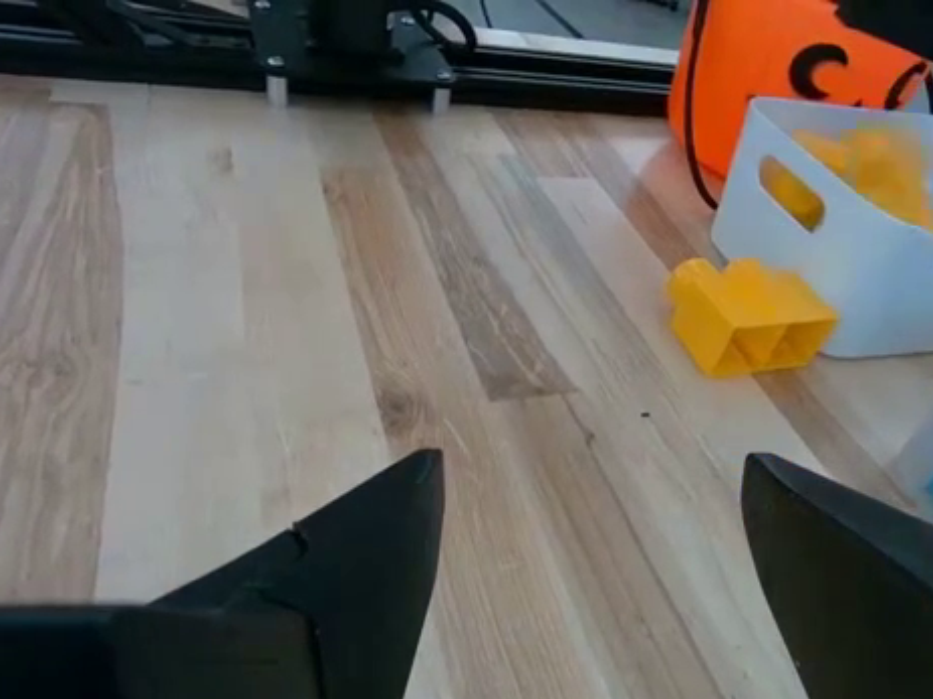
| remaining TCP advance to the orange bucket at 782,51 (m) | 0.342 |
| the orange bucket at 782,51 left/right of gripper | right |
| the white bin at 911,311 left-right relation to gripper | right |
| the white bin at 911,311 ahead of fingertips along the approach axis (m) | 0.213 |
